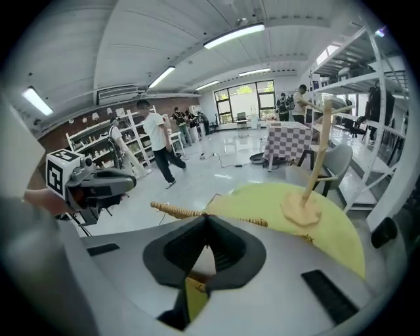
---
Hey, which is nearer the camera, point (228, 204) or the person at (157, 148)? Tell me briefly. It looks like point (228, 204) is nearer.
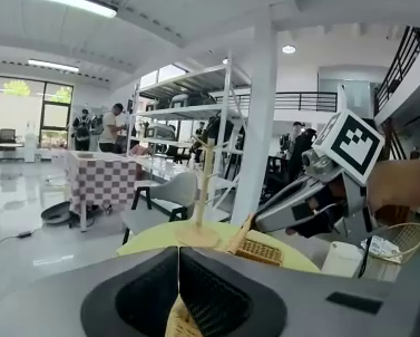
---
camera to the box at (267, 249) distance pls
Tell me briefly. Somewhere near 0.40 m.
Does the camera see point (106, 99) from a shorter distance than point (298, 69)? yes
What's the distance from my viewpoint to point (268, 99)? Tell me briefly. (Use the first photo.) The camera is 4.09 m from point (268, 99).
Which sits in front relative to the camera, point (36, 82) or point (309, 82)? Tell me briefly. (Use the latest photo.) Going with point (36, 82).
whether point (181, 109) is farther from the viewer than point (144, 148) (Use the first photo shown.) yes
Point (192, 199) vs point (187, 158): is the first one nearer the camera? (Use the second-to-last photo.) yes
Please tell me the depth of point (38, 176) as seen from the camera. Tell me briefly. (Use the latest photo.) The depth is 2.35 m.
